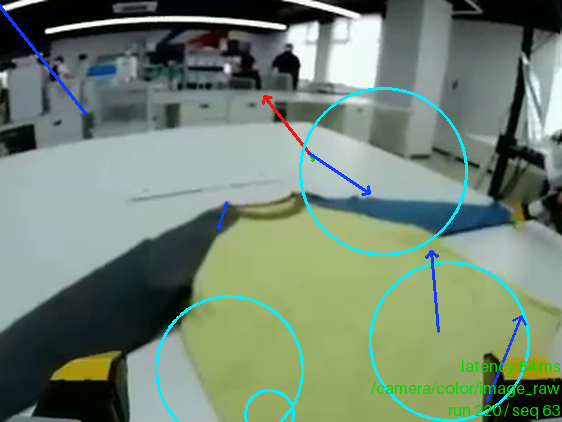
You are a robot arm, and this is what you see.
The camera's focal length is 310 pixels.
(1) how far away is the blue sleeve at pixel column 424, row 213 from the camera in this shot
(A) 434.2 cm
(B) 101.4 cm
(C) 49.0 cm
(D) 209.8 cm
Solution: (C)
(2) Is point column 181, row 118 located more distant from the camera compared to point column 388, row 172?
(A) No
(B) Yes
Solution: (B)
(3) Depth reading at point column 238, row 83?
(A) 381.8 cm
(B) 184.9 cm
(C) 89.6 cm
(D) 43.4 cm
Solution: (A)
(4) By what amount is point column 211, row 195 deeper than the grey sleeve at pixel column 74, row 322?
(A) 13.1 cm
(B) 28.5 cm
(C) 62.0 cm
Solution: (B)
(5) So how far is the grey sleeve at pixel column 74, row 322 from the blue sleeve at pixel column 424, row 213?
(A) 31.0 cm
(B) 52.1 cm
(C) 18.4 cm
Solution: (B)
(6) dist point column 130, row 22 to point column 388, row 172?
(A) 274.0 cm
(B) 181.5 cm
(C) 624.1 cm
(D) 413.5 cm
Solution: (C)
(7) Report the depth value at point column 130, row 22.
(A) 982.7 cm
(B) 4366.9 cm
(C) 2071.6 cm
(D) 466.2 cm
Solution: (D)
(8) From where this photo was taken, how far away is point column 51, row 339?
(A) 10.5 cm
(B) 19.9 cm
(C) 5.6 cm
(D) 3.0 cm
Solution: (B)
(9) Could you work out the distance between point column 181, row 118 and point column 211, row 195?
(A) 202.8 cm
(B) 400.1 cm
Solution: (A)
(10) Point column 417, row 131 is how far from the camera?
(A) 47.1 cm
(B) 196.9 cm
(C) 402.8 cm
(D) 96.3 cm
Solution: (C)
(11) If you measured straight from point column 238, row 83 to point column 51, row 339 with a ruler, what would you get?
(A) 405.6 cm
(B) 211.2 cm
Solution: (A)
